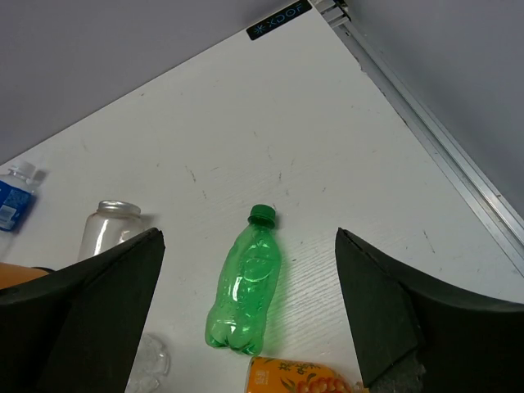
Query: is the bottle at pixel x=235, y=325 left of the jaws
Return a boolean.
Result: True
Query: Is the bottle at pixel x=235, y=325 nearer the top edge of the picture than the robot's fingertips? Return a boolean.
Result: False
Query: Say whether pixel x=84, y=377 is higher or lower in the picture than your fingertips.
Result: Lower
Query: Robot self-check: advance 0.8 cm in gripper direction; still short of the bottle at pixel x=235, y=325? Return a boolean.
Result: True
